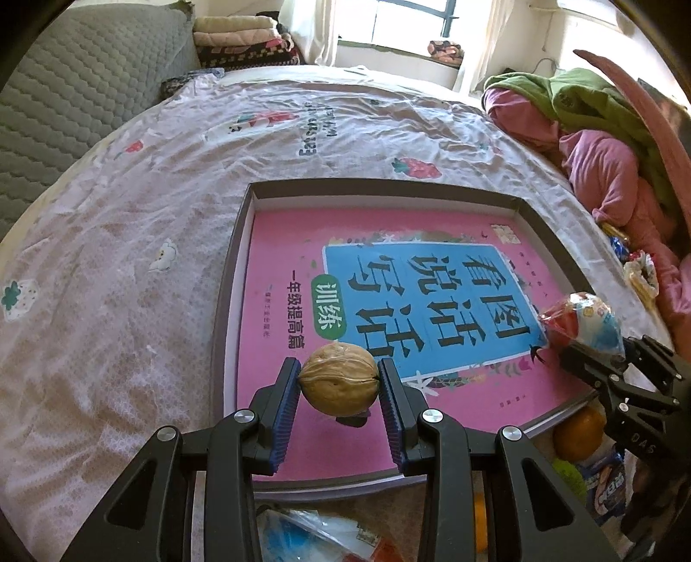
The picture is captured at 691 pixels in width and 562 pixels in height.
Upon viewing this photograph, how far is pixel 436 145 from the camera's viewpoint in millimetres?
385

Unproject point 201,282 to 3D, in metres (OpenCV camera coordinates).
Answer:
(-0.101, -0.010, 0.174)

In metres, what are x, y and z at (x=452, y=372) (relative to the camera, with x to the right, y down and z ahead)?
(0.068, 0.047, 0.149)

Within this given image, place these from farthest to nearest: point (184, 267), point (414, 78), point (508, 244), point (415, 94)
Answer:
point (414, 78) → point (415, 94) → point (508, 244) → point (184, 267)

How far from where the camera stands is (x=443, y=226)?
0.778ft

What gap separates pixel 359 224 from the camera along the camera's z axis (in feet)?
0.742

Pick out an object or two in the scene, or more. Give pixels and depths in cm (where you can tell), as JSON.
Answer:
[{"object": "pale printed sheet", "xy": [129, 268], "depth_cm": 16.6}, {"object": "wrapped snack", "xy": [583, 322]}, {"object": "shallow dark-rimmed tray", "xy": [230, 276], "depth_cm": 15.4}, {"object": "brown walnut", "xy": [339, 378], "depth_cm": 10.1}]

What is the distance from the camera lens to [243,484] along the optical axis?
0.051 meters

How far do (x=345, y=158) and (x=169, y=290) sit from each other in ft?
0.839

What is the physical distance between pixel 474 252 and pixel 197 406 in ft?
0.808

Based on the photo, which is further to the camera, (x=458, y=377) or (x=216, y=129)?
(x=216, y=129)

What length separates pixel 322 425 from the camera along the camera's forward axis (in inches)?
5.00

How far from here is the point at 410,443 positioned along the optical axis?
0.070 metres

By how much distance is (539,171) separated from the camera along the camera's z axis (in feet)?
1.296

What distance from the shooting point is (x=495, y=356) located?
0.517 ft

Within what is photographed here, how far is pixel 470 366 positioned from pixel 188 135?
18.59 inches

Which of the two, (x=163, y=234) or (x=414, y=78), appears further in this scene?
(x=414, y=78)

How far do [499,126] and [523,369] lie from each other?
33.84 inches
